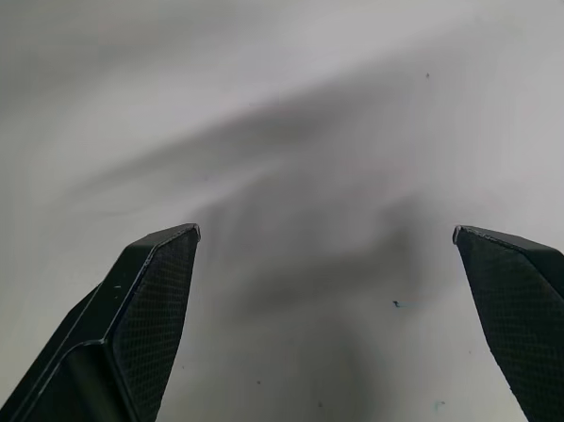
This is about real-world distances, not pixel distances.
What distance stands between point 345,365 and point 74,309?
100 millimetres

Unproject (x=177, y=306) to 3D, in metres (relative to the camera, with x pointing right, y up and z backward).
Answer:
(-0.024, -0.022, -0.084)

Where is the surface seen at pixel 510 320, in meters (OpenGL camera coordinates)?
(0.048, -0.023, -0.078)

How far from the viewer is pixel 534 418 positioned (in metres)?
0.070

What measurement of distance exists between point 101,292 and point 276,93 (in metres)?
0.139

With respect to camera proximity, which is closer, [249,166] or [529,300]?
[529,300]

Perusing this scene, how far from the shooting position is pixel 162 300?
7.5 centimetres

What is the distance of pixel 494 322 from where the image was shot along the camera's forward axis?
3.32 inches

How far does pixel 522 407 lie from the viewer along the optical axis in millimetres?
74

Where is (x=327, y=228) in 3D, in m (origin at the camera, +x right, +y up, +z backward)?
(0.019, -0.007, -0.158)

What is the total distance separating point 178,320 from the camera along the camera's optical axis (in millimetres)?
85

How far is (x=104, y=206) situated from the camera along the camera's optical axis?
15.2cm

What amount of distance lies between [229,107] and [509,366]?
14.6cm

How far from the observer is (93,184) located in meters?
0.155

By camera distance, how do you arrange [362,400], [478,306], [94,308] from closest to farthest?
[94,308]
[478,306]
[362,400]

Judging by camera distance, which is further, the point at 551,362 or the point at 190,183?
the point at 190,183

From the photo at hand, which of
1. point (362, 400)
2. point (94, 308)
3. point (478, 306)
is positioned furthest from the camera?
point (362, 400)

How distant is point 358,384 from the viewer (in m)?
0.131

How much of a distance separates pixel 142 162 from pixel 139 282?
0.352 feet

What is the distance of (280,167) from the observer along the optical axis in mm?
168

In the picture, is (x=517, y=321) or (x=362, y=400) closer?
(x=517, y=321)

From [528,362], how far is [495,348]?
1.1 centimetres

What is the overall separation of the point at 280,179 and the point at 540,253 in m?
0.108
